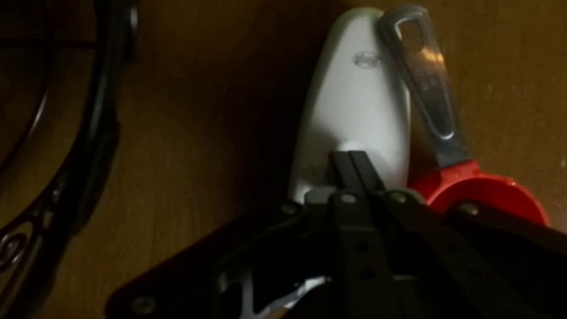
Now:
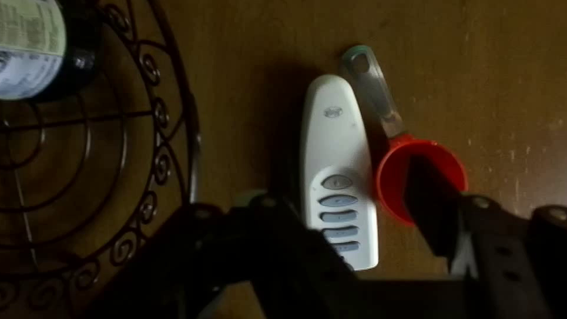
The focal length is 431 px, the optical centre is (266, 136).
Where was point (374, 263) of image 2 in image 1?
out of view
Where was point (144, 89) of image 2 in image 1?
[92, 10]
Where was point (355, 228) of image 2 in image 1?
hidden
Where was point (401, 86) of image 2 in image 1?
[473, 65]
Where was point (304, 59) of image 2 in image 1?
[337, 4]
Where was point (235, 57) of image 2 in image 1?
out of view
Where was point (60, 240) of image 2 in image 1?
out of view
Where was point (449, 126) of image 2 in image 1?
[535, 136]
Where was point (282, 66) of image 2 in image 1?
[303, 9]
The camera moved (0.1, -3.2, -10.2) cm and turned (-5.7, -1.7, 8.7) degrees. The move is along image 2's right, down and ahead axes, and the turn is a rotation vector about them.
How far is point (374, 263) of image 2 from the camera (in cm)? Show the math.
Match in image 1: out of view, so can't triangulate
Depth by eye ≈ 30.8 cm
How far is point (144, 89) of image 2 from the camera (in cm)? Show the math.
Match in image 1: (92, 10)
Lens distortion: small
Without the rotation = (92, 10) rotated by (5.7, 1.7, -8.7) degrees = (81, -8)
Parallax in y = -8 − 89 = -97 px
Pixels from centre = -8 − 136 = -144 px
Depth = (focal length × move down − pixels from centre × move ahead) ÷ parallax = (431 × (-3.2) − (-144) × (-10.2)) ÷ (-97) = (-1379.2 − 1468.8) ÷ (-97) = -2848 ÷ (-97) = 29.4 cm
